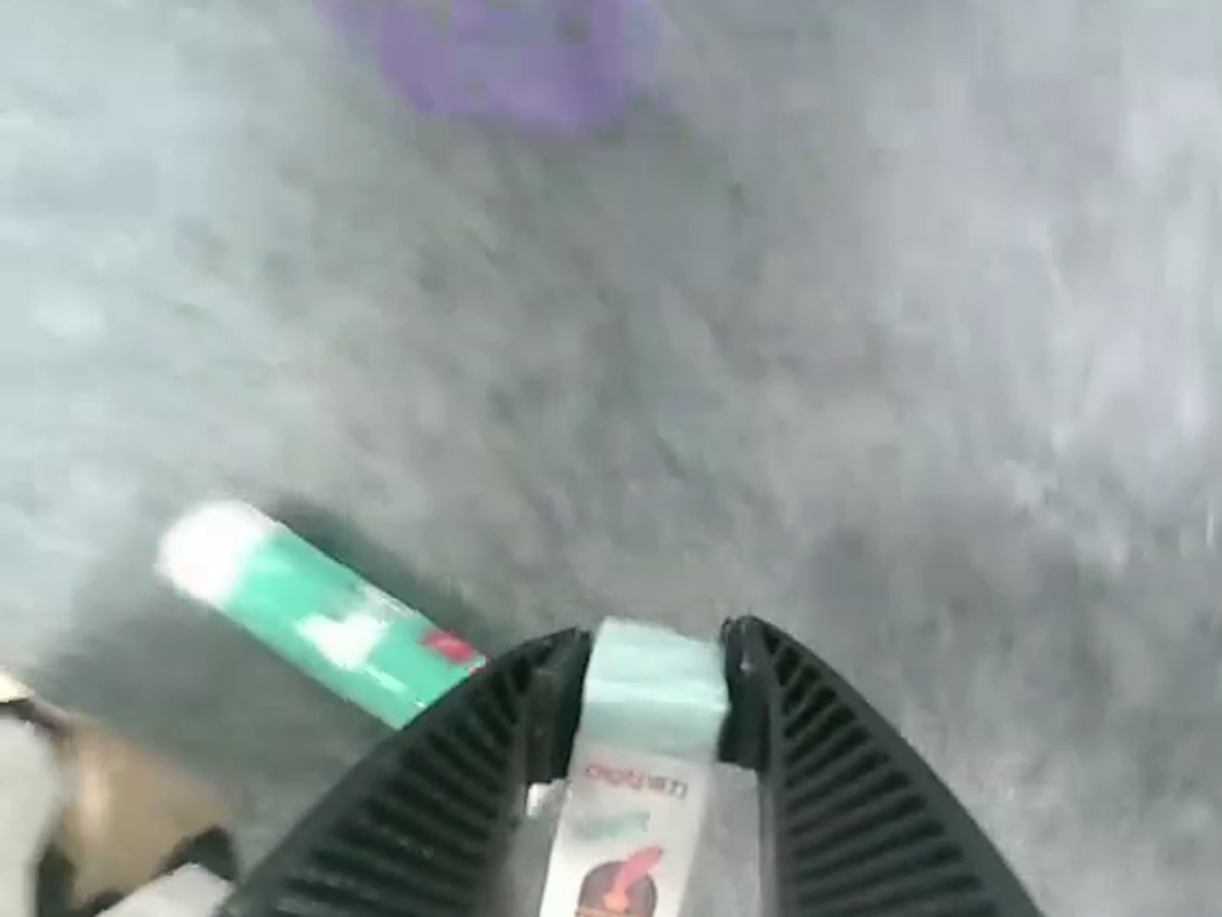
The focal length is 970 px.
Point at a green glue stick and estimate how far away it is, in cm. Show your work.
Pixel: (228, 558)
Edges: (286, 658), (343, 569)
Apparent size = √((343 - 286)² + (658 - 569)²) = 106 px
True size ≈ 1.9 cm
Depth = focal length × true size / apparent size = 970 × 1.9 / 106 = 17.4 cm
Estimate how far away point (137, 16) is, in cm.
20.0
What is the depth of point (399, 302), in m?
0.191
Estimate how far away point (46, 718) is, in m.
0.204
